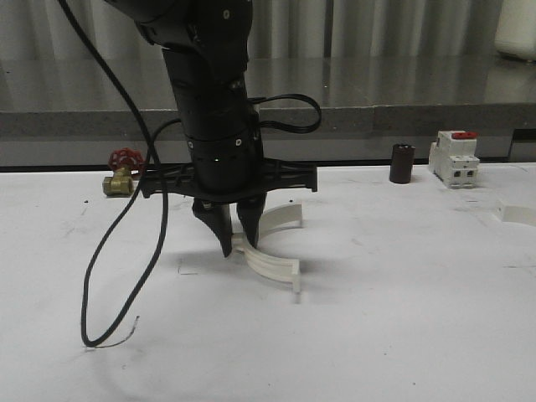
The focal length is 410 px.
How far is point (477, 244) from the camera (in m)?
0.446
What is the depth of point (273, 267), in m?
0.372
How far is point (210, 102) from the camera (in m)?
0.304
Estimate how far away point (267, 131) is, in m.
0.630
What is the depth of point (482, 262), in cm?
41.3
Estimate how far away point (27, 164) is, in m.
0.661
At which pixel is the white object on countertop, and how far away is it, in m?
(516, 35), 1.013 m
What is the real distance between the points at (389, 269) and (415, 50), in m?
1.005
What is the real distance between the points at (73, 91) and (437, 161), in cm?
109.2
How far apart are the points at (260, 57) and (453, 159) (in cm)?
86.2
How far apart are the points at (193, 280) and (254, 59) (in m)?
0.957
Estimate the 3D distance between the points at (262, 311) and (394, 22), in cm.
117.4
